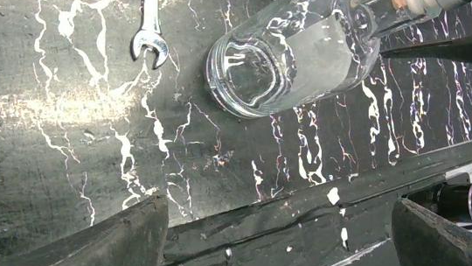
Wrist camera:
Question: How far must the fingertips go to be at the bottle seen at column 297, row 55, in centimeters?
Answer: 17.6 centimetres.

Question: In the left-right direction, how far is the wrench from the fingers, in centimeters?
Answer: Left: 12.2 centimetres.

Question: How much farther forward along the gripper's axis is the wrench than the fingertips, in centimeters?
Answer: 22.3 centimetres.

